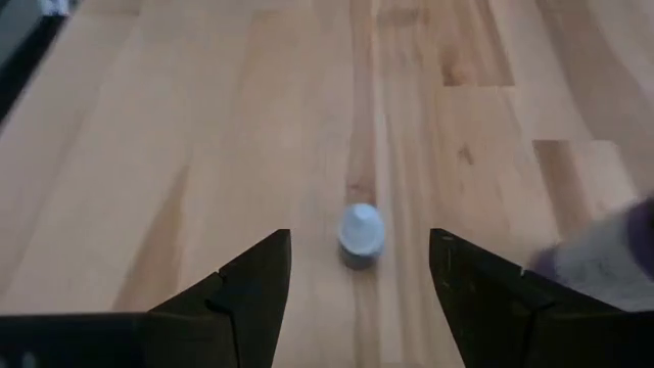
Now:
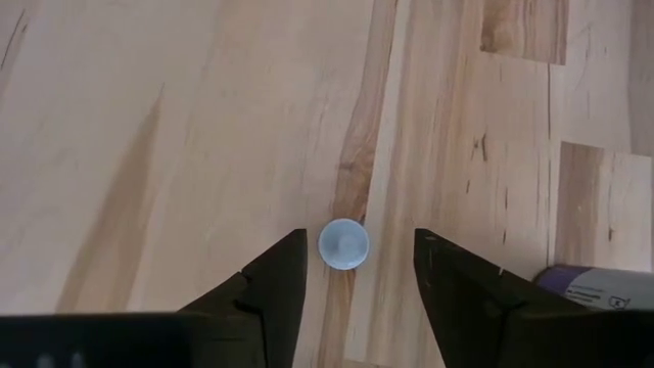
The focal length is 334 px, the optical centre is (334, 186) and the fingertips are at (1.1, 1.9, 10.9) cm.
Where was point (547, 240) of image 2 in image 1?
[546, 221]
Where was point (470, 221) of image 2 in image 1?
[472, 215]
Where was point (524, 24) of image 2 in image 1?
[474, 62]
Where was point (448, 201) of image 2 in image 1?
[448, 203]
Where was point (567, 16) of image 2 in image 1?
[505, 52]
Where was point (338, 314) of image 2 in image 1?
[368, 316]
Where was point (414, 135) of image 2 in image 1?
[405, 154]
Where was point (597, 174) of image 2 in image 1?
[571, 161]
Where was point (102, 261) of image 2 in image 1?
[141, 300]
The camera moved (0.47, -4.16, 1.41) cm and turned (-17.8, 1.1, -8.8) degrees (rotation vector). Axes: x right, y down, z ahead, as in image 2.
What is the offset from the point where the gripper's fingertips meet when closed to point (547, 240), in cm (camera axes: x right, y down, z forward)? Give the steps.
In image 1: (546, 221)
Lens distortion: small
With the camera's turn undone = (546, 221) rotated by (17.8, -1.1, 8.8) degrees = (538, 148)
Parallax in y = 148 - 240 = -92 px
Pixels from centre = 148 - 186 = -38 px
Depth = (focal length * move down - pixels from centre * move ahead) / parallax = (334 * (-4.16) - (-38) * 1.41) / (-92) = (-1389.44 - (-53.58)) / (-92) = -1335.86 / (-92) = 14.5 cm
Right of the camera = (x - centre x) * depth / focal length = (547 - 334) * 14.5 / 334 = 9.2 cm
Down from the camera = (y - centre y) * depth / focal length = (240 - 186) * 14.5 / 334 = 2.3 cm
From the fingertips = (right, down, depth) - fingertips = (9.2, 2.3, 14.5) - (1.1, 1.9, 10.9) = (8.1, 0.4, 3.6) cm
Between the fingers? no
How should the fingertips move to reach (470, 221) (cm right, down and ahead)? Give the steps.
In image 1: (472, 215)
Lens distortion: small
With the camera's turn undone = (472, 215) rotated by (17.8, -1.1, 8.8) degrees = (468, 131)
Parallax in y = 131 - 221 = -90 px
Pixels from centre = 131 - 186 = -55 px
Depth = (focal length * move down - pixels from centre * move ahead) / parallax = (334 * (-4.16) - (-55) * 1.41) / (-90) = (-1389.44 - (-77.55)) / (-90) = -1311.89 / (-90) = 14.6 cm
Right of the camera = (x - centre x) * depth / focal length = (470 - 334) * 14.6 / 334 = 5.9 cm
Down from the camera = (y - centre y) * depth / focal length = (221 - 186) * 14.6 / 334 = 1.5 cm
From the fingertips = (right, down, depth) - fingertips = (5.9, 1.5, 14.6) - (1.1, 1.9, 10.9) = (4.8, -0.4, 3.7) cm
Between the fingers? no
